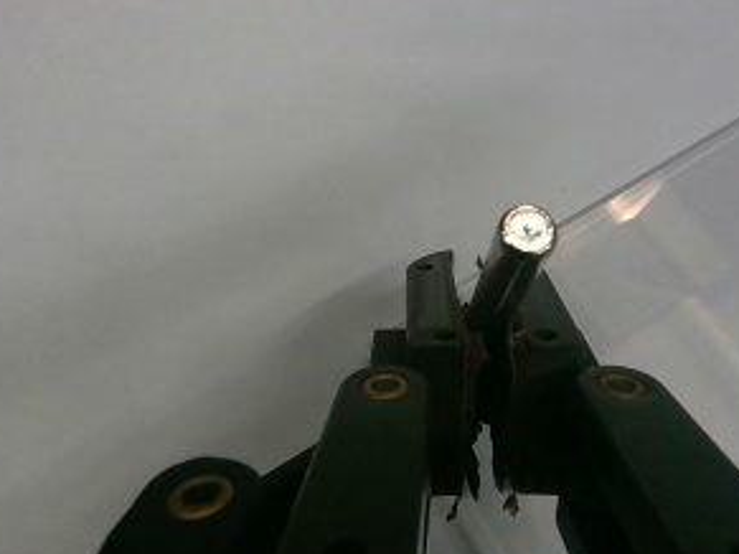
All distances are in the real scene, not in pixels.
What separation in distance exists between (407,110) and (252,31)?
49 mm

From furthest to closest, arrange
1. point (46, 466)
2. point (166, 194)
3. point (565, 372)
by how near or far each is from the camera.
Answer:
1. point (166, 194)
2. point (46, 466)
3. point (565, 372)

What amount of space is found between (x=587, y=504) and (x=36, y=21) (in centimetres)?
17.6

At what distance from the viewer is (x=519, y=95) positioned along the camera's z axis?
14.2cm

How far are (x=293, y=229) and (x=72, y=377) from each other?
2.23 inches

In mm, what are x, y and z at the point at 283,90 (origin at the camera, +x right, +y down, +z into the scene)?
(-22, -49, 146)

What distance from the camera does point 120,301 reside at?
0.13 meters

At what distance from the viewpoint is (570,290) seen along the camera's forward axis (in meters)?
0.12

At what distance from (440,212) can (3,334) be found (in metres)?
0.10

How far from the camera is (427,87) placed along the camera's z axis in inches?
5.67

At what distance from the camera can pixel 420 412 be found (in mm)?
68

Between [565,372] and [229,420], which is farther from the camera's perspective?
[229,420]

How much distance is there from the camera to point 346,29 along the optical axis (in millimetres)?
152

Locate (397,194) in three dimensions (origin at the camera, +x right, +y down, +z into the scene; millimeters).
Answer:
(7, -20, 134)

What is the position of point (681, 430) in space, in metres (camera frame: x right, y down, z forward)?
(0.036, 0.018, 0.060)

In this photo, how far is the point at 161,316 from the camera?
126 millimetres

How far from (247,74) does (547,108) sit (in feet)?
0.26

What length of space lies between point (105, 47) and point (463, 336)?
13.0 cm

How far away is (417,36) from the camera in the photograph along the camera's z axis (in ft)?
0.49

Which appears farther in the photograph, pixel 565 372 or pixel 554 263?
pixel 554 263

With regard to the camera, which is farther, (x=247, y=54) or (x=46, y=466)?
(x=247, y=54)

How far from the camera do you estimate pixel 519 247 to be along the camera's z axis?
69mm

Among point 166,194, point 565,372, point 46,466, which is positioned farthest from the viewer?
point 166,194
